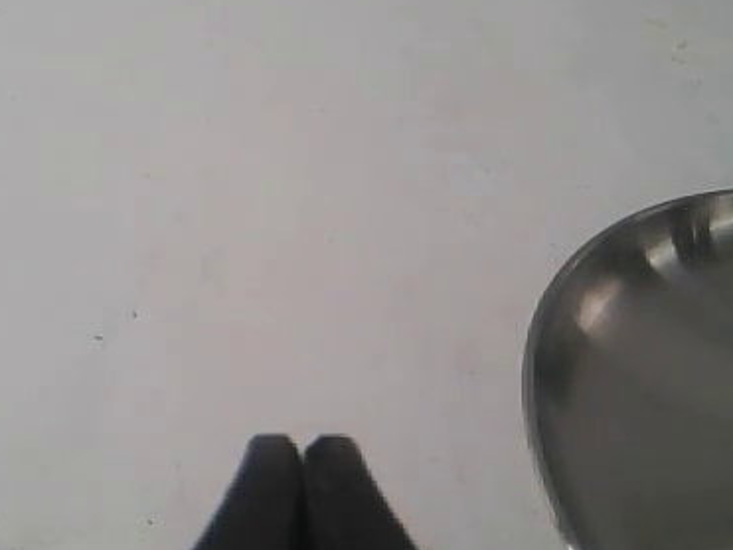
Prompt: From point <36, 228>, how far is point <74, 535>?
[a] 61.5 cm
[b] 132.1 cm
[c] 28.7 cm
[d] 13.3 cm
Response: [d]

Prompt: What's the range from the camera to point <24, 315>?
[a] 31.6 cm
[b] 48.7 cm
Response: [a]

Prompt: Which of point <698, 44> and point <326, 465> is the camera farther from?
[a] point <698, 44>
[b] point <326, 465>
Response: [a]

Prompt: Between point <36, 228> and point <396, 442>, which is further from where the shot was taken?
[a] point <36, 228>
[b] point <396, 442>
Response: [a]

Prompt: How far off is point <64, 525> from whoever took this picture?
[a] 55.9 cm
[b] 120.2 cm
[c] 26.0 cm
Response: [c]

